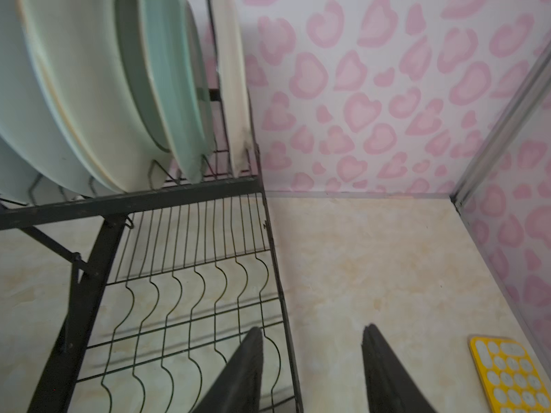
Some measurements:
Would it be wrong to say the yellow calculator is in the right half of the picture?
No.
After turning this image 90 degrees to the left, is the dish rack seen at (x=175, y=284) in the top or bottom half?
Bottom.
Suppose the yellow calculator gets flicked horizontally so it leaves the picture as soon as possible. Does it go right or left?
Right.
